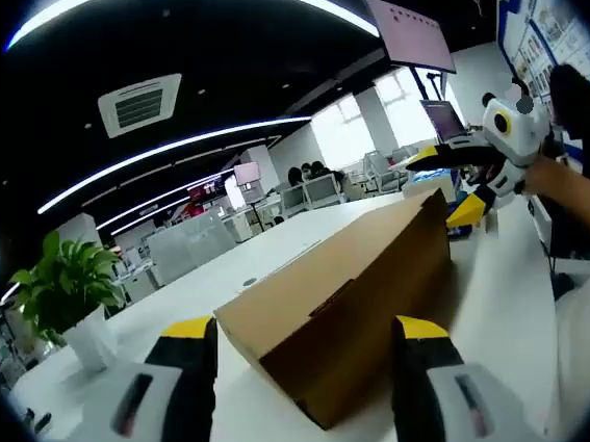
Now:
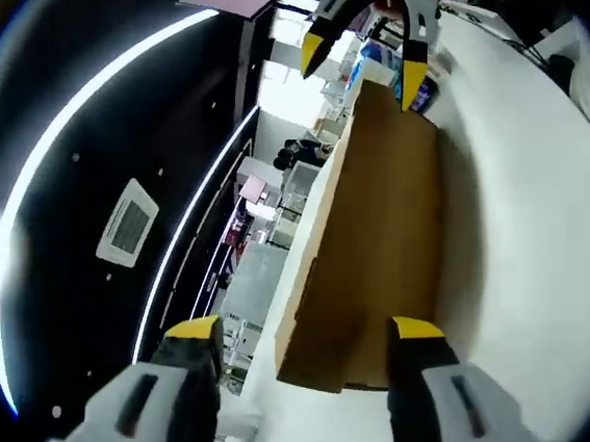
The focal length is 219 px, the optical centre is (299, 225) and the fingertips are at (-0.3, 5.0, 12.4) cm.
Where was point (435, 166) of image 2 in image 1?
[435, 281]
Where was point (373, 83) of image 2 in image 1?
[441, 194]
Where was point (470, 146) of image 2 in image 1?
[468, 286]
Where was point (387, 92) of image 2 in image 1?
[444, 207]
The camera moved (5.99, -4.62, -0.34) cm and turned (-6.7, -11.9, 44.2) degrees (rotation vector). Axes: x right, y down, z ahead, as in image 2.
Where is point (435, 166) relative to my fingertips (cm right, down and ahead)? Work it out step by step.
Match in image 1: (435, 281)
Lens distortion: too large to triangulate
Estimated depth: about 19.6 cm
Right of the camera: about 14.5 cm
Down from the camera: about -6.3 cm
Offset = (right, down, depth) - fingertips = (14.5, -6.3, 19.6) - (-0.3, 5.0, 12.4) = (14.8, -11.3, 7.2) cm
Between the fingers? no
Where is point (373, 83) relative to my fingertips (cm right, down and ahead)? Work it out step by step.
Match in image 1: (441, 194)
Lens distortion: too large to triangulate
Estimated depth: about 20.7 cm
Right of the camera: about 8.6 cm
Down from the camera: about -16.7 cm
Offset = (right, down, depth) - fingertips = (8.6, -16.7, 20.7) - (-0.3, 5.0, 12.4) = (8.9, -21.7, 8.3) cm
Between the fingers? no
